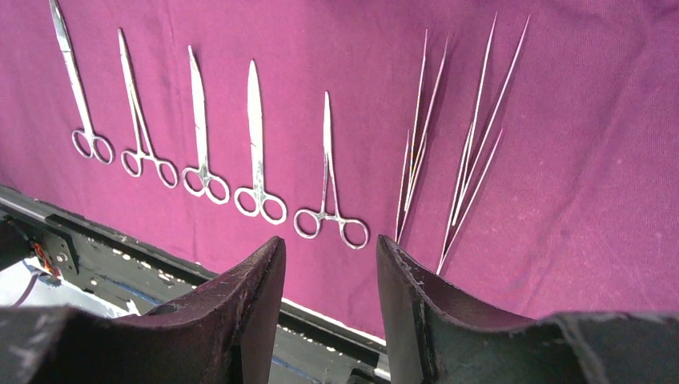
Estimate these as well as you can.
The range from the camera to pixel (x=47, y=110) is 35.7cm.
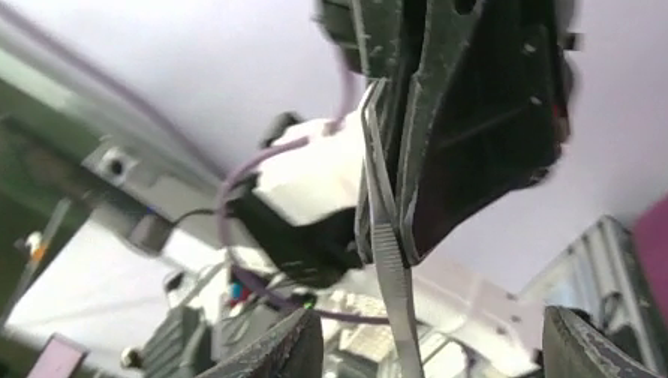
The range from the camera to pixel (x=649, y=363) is 63.2cm.
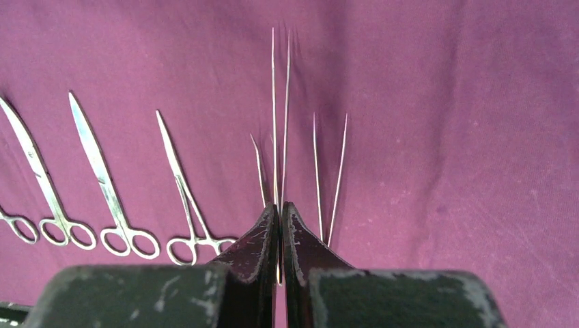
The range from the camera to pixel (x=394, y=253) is 19.3cm.
